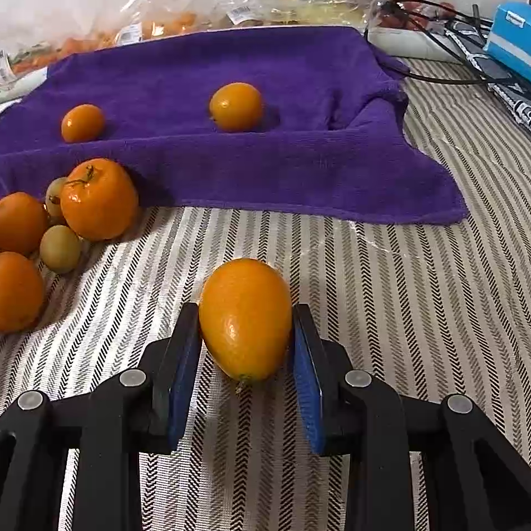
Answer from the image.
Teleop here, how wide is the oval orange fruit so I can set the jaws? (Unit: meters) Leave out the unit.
0.029
